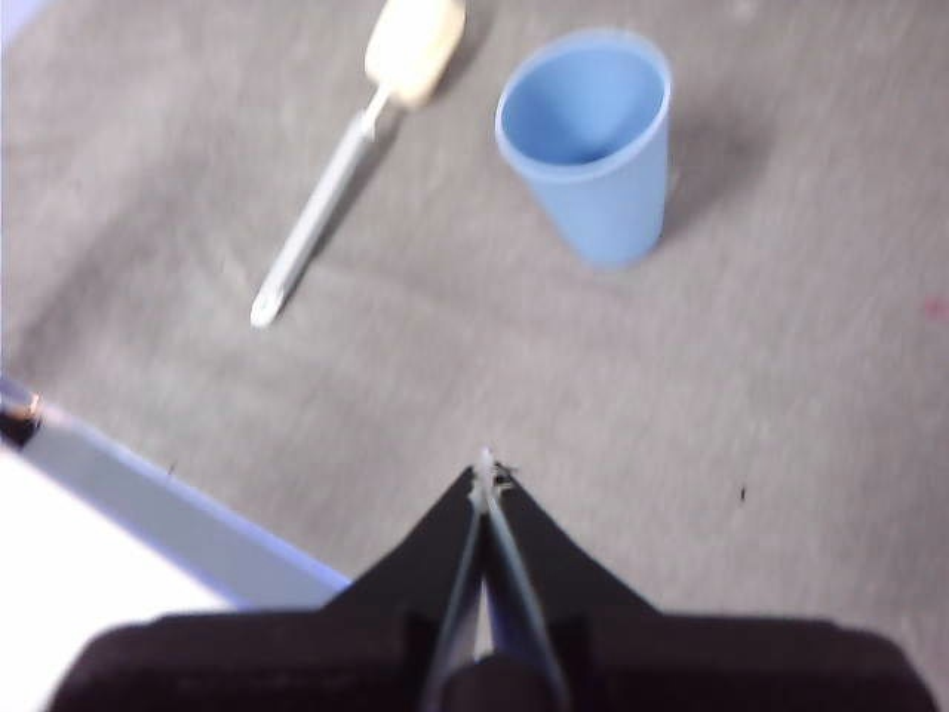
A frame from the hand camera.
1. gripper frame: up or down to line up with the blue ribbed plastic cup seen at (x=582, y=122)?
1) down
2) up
2)
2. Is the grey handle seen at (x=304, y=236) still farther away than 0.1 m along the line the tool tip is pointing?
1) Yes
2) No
1)
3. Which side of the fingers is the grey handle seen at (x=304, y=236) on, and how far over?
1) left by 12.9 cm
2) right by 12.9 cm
1)
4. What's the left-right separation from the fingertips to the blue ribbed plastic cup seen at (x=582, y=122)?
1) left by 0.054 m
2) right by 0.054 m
2)
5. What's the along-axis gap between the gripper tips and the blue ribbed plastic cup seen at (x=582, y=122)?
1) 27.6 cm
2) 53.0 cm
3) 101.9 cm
1)
